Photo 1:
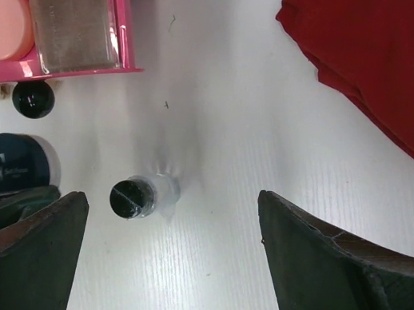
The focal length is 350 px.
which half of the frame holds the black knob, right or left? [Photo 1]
left
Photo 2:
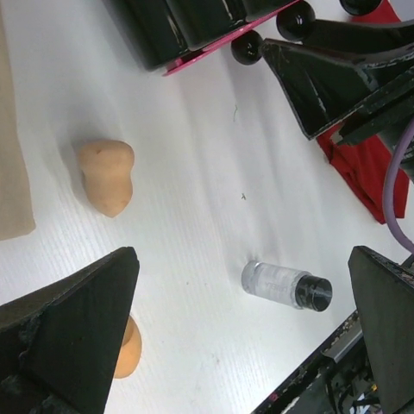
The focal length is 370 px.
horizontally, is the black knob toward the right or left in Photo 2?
right
